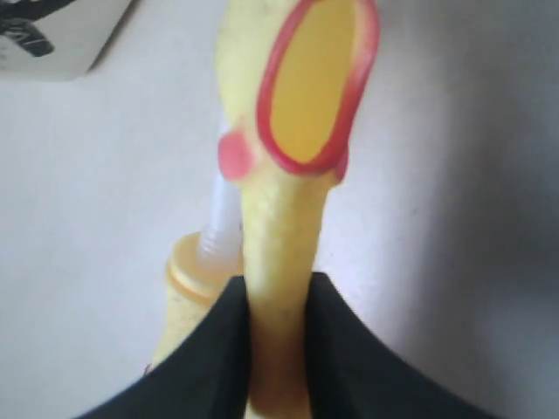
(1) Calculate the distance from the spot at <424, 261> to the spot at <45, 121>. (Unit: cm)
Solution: 29.2
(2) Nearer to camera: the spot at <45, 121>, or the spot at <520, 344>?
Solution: spot at <520, 344>
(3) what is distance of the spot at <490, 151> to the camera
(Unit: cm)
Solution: 12.2
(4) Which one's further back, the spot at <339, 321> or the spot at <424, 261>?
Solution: spot at <424, 261>
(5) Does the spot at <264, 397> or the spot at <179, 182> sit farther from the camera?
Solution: spot at <179, 182>
